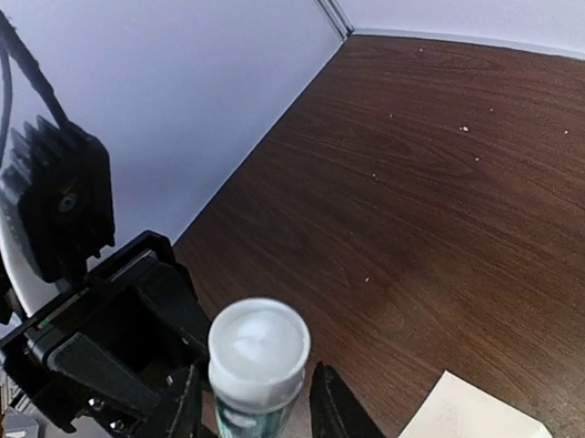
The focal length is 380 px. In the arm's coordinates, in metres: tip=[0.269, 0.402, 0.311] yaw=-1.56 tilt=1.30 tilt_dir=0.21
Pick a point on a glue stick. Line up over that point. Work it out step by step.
Glue stick: at (259, 336)
Going straight down, the gripper lands at: (449, 435)
Gap right in the picture ~ 0.016 m (as if seen from straight overhead; perspective puts the point's pixel left of the landing spot)
Gap up in the picture ~ 0.003 m
Picture right, in the arm's axes = (cos(yaw), sin(yaw)) = (cos(-1.56), sin(-1.56)) = (0.011, -1.000)
Picture up, in the arm's axes = (-sin(yaw), cos(yaw)) = (1.000, 0.011)
Move = gap right * picture right + gap up * picture up = 0.016 * (0.011, -1.000) + 0.003 * (1.000, 0.011) = (0.003, -0.016) m
Goal = tip + move = (0.269, 0.402) + (0.003, -0.016) = (0.272, 0.386) m
Length of the move = sqrt(0.003**2 + (-0.016)**2) = 0.016 m
Lined up before the move (within 0.02 m)? 0.016 < 0.02, so yes
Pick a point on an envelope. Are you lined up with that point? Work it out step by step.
Envelope: at (459, 419)
Going straight down, the gripper lands at: (449, 435)
Gap right in the picture ~ 0.011 m
Gap up in the picture ~ 0.012 m
Picture right, in the arm's axes = (cos(yaw), sin(yaw)) = (cos(-1.56), sin(-1.56)) = (0.011, -1.000)
Picture up, in the arm's axes = (-sin(yaw), cos(yaw)) = (1.000, 0.011)
Move = gap right * picture right + gap up * picture up = 0.011 * (0.011, -1.000) + 0.012 * (1.000, 0.011) = (0.012, -0.011) m
Goal = tip + move = (0.269, 0.402) + (0.012, -0.011) = (0.281, 0.391) m
Length of the move = sqrt(0.012**2 + (-0.011)**2) = 0.016 m
Lined up (within 0.02 m)? 0.016 < 0.02, so yes
